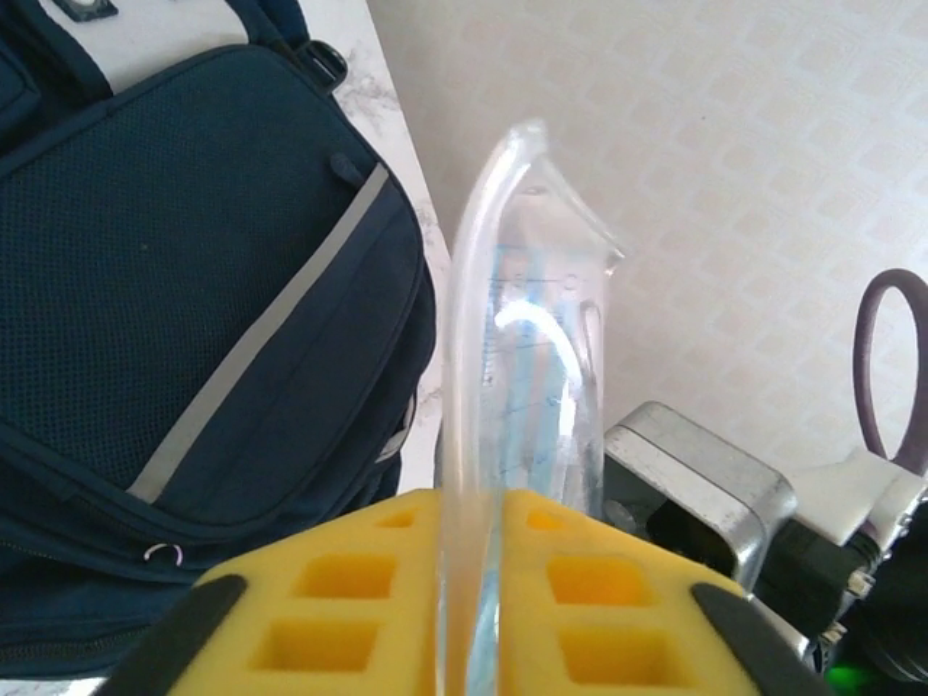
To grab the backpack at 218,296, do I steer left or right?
left
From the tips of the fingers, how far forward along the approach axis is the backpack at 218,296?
15.2 centimetres
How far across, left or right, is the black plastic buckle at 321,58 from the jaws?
9.2 centimetres left
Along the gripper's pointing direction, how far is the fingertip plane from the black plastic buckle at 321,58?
31.8 centimetres
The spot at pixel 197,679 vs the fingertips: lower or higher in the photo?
lower
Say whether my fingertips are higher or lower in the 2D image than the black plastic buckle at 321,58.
lower
